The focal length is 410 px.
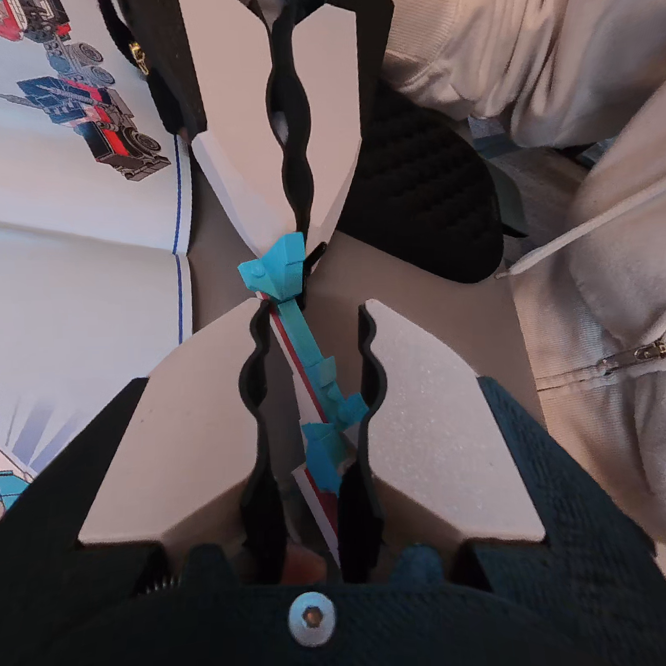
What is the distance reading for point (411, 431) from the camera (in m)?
0.080

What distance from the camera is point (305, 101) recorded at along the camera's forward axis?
140 millimetres

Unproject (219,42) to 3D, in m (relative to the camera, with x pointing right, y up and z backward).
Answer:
(-0.034, 0.086, -0.122)

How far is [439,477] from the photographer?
0.235ft

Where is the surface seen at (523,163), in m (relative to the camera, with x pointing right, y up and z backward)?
(0.965, 0.862, -2.161)

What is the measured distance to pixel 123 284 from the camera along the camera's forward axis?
0.157 m

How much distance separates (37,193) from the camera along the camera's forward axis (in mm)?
151

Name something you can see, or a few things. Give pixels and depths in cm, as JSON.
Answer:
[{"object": "turquoise helicopter", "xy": [306, 368], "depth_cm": 13.7}, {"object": "open instruction booklet", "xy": [0, 269], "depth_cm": 13.6}]

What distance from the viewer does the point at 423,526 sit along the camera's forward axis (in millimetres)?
65

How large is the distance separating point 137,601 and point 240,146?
12.0 centimetres

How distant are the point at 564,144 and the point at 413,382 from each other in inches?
13.68

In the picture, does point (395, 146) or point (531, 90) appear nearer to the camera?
point (395, 146)

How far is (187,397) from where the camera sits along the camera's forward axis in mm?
86

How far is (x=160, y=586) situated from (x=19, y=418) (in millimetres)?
97

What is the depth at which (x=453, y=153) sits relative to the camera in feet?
0.967

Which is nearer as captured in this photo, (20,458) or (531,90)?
(20,458)

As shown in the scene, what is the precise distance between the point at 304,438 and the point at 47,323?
0.319 ft
